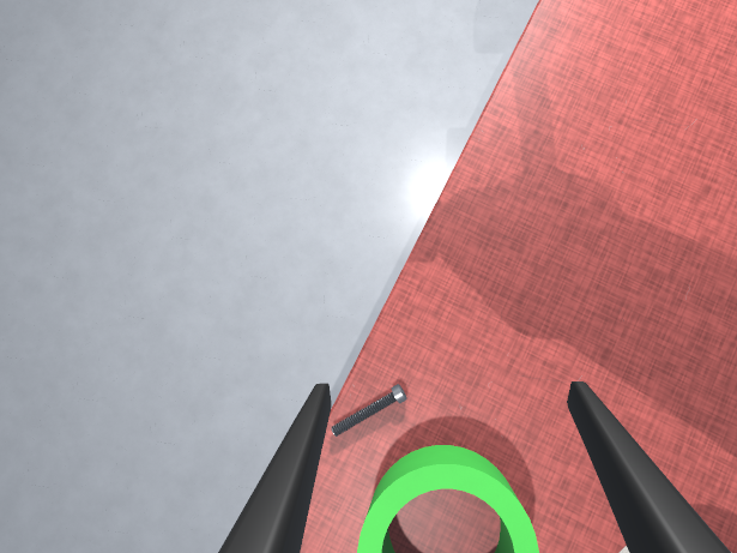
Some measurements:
### Where does the bolt lie vertically with respect to the gripper's line of approach, according to the wrist camera?
1: up 13 centimeters 2: down 13 centimeters
2

### Where does the surface at (659, 434) lie vertically with respect to the gripper's line of approach, according to the wrist camera?
1: down 15 centimeters 2: up 15 centimeters
1

### Where does the roll of tape at (447, 474) lie vertically with respect to the gripper's line of approach, according to the wrist camera?
1: up 13 centimeters 2: down 13 centimeters
2

